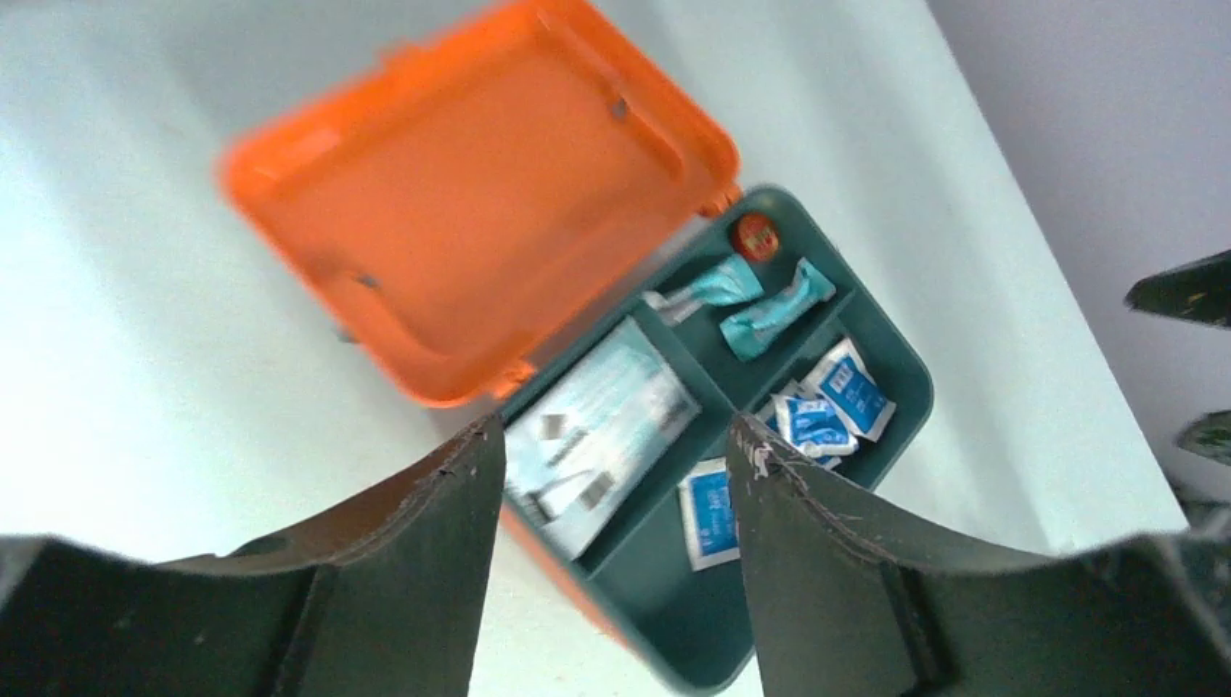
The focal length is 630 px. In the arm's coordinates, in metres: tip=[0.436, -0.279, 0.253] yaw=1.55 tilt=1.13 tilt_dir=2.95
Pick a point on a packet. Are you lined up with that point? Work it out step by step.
Packet: at (758, 323)
Spot straight below the gripper: (476, 470)
Error right in the image ≈ 0.125 m
Error up in the image ≈ 0.073 m
Image right, in the arm's axes = (cos(yaw), sin(yaw)) = (cos(1.55), sin(1.55)) = (0.021, 1.000)
Image up, in the arm's axes = (-sin(yaw), cos(yaw)) = (-1.000, 0.021)
Move = error right × image right + error up × image up = 0.125 × (0.021, 1.000) + 0.073 × (-1.000, 0.021) = (-0.070, 0.127) m
New position = tip + move = (0.436, -0.279) + (-0.070, 0.127) = (0.366, -0.152) m
Distance to move = √((-0.070)² + 0.127²) = 0.145 m
Lined up (within 0.02 m)? 0.145 ≥ 0.02, so no
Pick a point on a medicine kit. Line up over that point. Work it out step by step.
Medicine kit: at (468, 192)
Spot straight below the gripper: (476, 470)
Error right in the image ≈ -0.023 m
Error up in the image ≈ 0.137 m
Image right, in the arm's axes = (cos(yaw), sin(yaw)) = (cos(1.55), sin(1.55)) = (0.021, 1.000)
Image up, in the arm's axes = (-sin(yaw), cos(yaw)) = (-1.000, 0.021)
Move = error right × image right + error up × image up = -0.023 × (0.021, 1.000) + 0.137 × (-1.000, 0.021) = (-0.137, -0.020) m
New position = tip + move = (0.436, -0.279) + (-0.137, -0.020) = (0.299, -0.299) m
Distance to move = √((-0.137)² + (-0.020)²) = 0.138 m
Lined up to begin with (within 0.02 m)? 0.138 ≥ 0.02, so no
